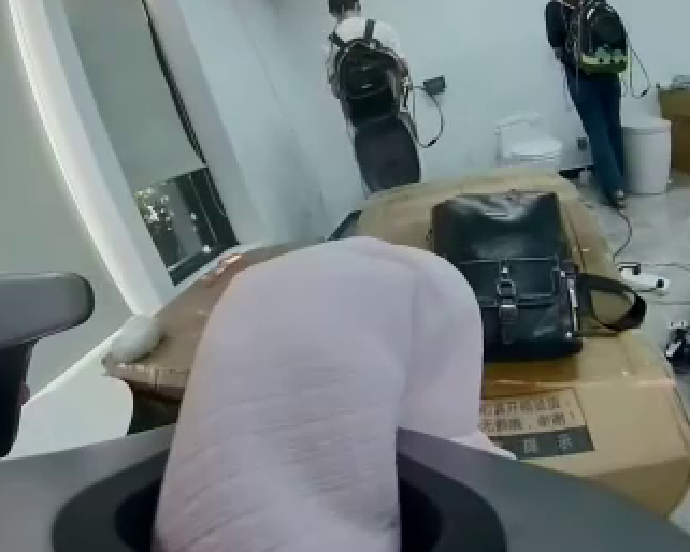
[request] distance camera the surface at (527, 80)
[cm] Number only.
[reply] 214.7
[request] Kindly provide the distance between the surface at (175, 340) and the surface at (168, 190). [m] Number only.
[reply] 1.242
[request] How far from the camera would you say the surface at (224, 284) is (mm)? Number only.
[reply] 1019
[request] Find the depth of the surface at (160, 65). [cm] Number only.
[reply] 141.3
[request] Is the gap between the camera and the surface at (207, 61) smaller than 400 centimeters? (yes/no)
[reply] yes
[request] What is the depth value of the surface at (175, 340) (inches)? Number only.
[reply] 29.5
